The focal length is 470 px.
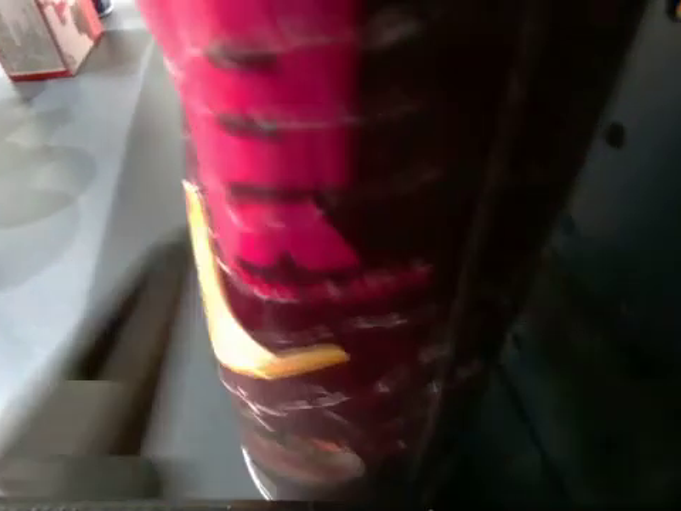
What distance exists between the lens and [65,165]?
271 mm

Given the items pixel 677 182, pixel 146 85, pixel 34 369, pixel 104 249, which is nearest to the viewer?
pixel 677 182

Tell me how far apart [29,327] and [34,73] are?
252mm

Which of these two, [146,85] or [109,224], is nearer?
[109,224]

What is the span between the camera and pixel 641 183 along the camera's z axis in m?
0.09

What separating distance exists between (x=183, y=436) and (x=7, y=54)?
334 millimetres

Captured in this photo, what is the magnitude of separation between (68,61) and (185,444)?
12.81 inches

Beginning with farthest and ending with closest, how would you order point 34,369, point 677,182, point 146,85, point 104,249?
point 146,85 → point 104,249 → point 34,369 → point 677,182

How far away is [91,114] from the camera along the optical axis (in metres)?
0.31

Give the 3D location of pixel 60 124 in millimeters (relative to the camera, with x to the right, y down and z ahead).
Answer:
(-190, -89, 304)

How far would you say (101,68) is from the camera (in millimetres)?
359

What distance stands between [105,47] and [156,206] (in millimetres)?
234

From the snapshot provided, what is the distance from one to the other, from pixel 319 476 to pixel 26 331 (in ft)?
0.53

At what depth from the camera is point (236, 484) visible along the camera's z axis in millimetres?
143

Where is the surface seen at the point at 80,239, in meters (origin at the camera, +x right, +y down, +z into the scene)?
(-0.129, -0.008, 0.223)

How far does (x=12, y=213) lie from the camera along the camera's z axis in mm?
237

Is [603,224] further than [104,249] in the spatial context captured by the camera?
No

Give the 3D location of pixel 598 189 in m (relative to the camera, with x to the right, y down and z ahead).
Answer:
(0.055, -0.014, 0.102)

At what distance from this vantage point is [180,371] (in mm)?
171

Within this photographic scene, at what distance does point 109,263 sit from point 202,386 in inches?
3.35

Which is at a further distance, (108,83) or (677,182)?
(108,83)

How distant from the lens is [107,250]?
0.22 metres

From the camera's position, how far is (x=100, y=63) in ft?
1.20
